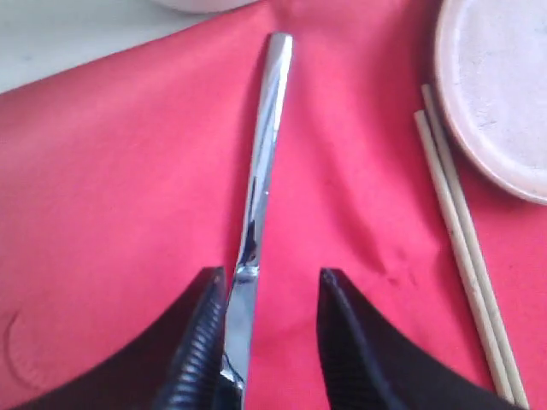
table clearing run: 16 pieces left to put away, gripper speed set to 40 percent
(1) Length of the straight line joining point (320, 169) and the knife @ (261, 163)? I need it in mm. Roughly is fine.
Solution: 30 mm
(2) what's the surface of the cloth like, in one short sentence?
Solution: it's plain red with some soft wrinkles and folds.
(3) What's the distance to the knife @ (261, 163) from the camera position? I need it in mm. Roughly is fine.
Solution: 201 mm
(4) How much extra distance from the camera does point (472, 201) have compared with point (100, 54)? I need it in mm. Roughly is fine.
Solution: 31 mm
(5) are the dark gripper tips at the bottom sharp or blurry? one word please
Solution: blurry
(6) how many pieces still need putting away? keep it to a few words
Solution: 16 pieces
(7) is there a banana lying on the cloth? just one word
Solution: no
